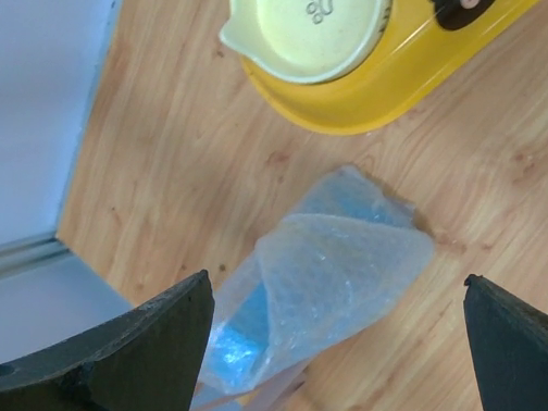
Input: Give me the depth of the spot at (79, 189). (Unit: meters) Number only.
Output: 0.637
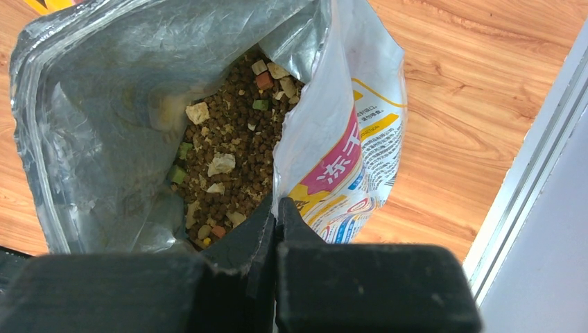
Input: Give me the depth of the spot at (389, 21). (Unit: meters) Number only.
Output: 0.360
